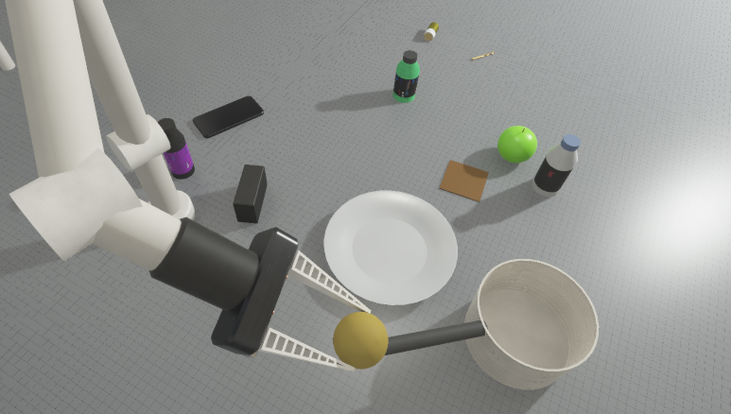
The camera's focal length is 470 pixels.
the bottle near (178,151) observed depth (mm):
843
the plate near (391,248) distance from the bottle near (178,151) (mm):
421
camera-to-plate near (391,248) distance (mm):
834
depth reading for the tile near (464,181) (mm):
939
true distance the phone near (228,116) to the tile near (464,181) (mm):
513
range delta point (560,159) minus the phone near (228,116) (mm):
-141
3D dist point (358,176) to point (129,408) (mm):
544
